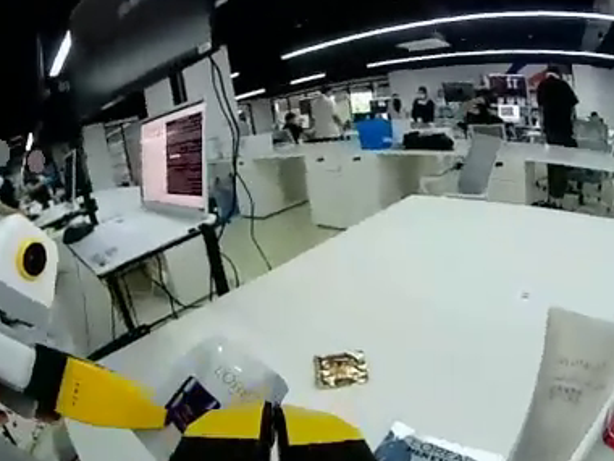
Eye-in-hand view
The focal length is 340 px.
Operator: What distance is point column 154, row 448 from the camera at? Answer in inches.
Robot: 4.6 in
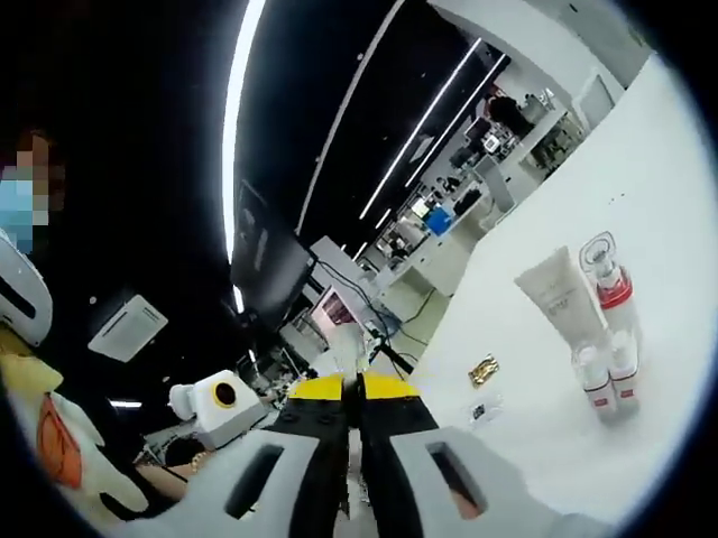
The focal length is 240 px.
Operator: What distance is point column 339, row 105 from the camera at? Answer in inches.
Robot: 97.1 in
